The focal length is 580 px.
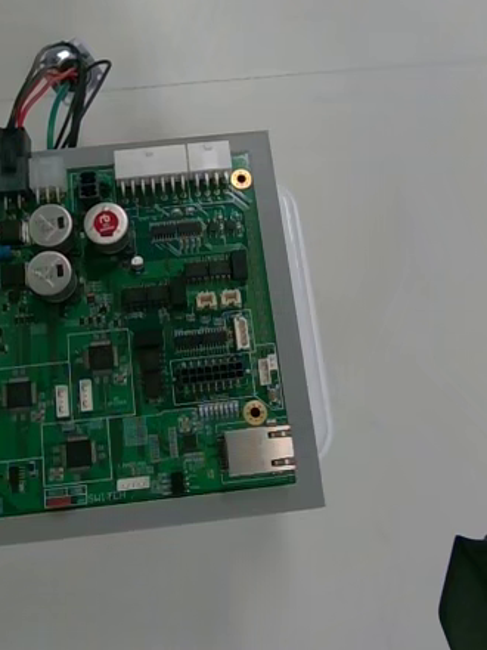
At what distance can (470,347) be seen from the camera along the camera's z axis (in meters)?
0.39

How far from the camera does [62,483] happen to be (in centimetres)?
22.6

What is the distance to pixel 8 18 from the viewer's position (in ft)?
1.35

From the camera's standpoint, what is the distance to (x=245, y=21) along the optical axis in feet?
1.41

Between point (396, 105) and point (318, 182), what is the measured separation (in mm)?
89

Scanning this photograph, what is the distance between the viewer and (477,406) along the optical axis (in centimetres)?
38.4

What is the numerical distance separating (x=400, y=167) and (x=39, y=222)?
280 mm

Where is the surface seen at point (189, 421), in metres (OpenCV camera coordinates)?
(-0.022, 0.038, 0.234)

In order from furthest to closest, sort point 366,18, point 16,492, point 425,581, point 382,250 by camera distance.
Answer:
point 366,18 > point 382,250 > point 425,581 > point 16,492

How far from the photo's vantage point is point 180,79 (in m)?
0.41

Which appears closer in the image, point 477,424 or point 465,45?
point 477,424

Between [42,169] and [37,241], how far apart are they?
0.04 meters

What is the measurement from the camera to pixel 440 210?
1.348 ft

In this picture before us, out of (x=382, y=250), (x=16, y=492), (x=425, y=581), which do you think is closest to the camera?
(x=16, y=492)

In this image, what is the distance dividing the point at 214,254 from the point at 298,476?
9.5 cm

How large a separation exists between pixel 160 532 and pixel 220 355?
0.17m

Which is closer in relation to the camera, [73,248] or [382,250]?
[73,248]

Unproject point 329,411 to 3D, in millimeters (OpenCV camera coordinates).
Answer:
(53, 53, 375)

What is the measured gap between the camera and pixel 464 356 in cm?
39.0

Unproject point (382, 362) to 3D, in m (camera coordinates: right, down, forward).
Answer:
(0.089, 0.023, 0.384)

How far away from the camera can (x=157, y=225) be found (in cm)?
24.5

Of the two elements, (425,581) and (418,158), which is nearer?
(425,581)

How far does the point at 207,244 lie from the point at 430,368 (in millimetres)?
204
